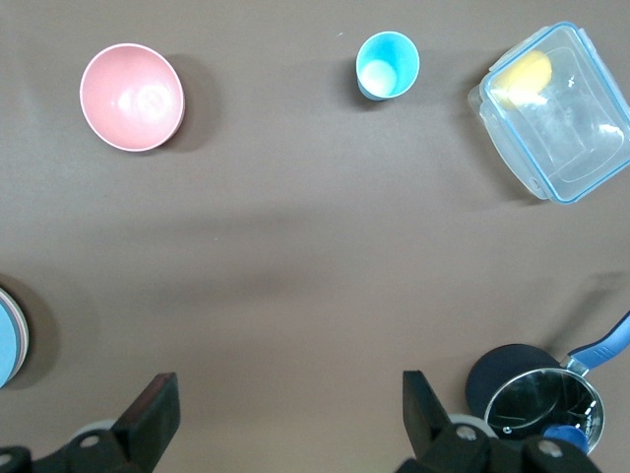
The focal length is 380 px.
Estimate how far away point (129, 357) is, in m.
0.622
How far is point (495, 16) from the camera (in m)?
0.522
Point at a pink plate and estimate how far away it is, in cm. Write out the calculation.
Location: (132, 93)
Endpoints: (96, 133), (167, 62)
Size in pixels = √((167 − 96)² + (133 − 62)²) = 100 px
Actual size ≈ 13.6 cm
Depth = focal length × actual size / size in pixels = 380 × 13.6 / 100 = 51.7 cm
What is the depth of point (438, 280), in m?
0.591
